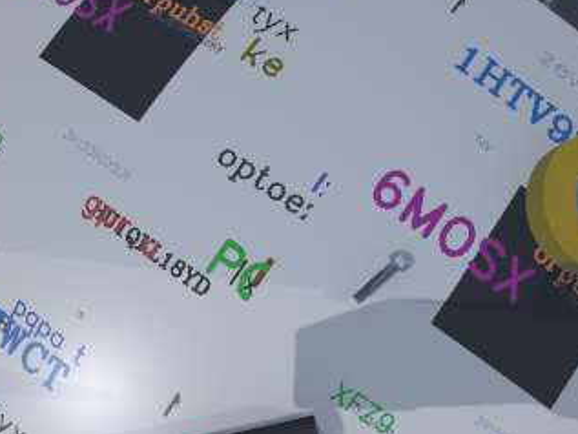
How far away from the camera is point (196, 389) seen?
0.213m

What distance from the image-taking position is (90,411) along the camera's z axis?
0.700ft

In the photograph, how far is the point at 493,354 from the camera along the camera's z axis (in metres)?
0.209

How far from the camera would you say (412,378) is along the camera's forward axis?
21.0cm

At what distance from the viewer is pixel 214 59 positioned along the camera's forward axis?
9.20 inches

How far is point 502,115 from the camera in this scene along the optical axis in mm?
225

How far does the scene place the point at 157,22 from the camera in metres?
0.238

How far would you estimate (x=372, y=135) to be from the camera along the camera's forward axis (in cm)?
22.5
